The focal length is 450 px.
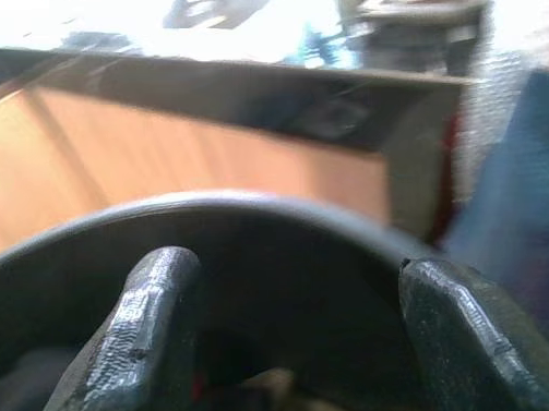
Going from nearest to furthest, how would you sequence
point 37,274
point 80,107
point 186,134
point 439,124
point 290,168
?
point 37,274
point 439,124
point 290,168
point 186,134
point 80,107

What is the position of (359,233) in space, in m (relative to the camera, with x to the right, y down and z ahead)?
(0.031, 0.010, 0.163)

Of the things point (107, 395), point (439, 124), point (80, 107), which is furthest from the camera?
point (80, 107)

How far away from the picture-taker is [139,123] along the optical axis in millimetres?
807

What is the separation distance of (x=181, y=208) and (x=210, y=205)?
0.02m

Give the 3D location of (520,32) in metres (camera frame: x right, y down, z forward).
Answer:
(0.132, -0.093, 0.246)

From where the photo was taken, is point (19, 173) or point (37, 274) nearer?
point (37, 274)

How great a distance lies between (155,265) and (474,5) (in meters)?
0.41

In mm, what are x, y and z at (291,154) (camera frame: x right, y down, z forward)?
(21, -62, 545)

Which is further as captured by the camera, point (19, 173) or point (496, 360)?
point (19, 173)

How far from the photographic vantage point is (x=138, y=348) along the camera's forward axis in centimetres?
6.2

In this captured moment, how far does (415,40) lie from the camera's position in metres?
0.43

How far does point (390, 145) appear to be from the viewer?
43.8cm

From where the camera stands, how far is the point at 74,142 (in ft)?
3.21

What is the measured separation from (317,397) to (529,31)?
22.3 cm

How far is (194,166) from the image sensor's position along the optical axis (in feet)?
2.44

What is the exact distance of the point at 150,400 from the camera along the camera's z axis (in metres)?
0.06

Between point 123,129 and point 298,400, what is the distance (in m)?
0.73

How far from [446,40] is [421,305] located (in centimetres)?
38.9

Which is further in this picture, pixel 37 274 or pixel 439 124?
pixel 439 124

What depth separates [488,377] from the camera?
0.06m

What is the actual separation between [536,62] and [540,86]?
1.3 cm

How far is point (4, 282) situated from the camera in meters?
0.22
